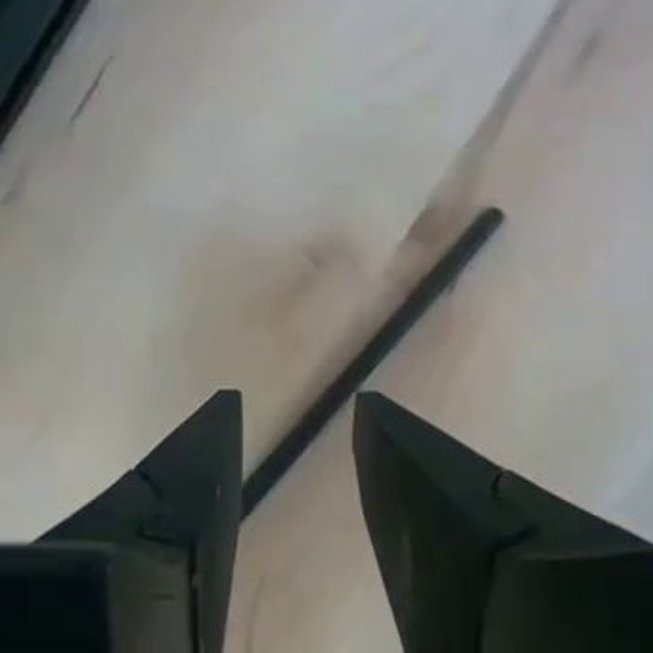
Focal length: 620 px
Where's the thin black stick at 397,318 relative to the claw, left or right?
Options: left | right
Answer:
right
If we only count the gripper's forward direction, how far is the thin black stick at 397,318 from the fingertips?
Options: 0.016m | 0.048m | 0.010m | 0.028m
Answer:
0.048m
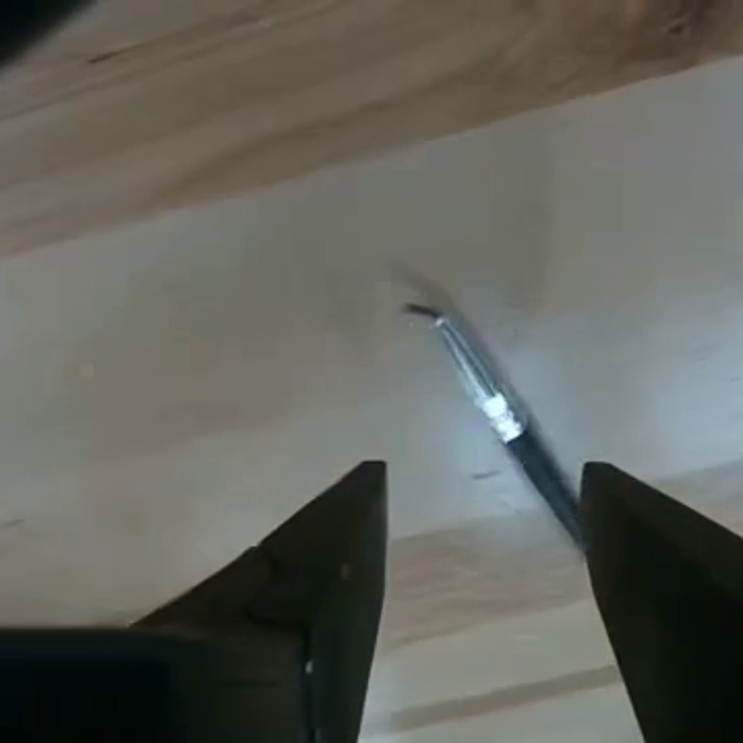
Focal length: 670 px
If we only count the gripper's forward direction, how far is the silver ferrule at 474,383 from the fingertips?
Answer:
0.019m.
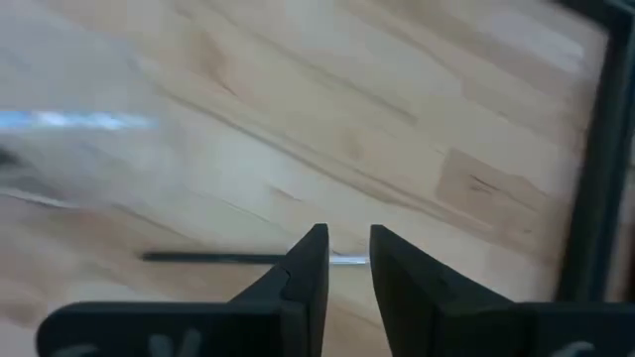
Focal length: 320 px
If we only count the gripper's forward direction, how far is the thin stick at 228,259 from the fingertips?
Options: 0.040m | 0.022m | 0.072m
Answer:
0.072m
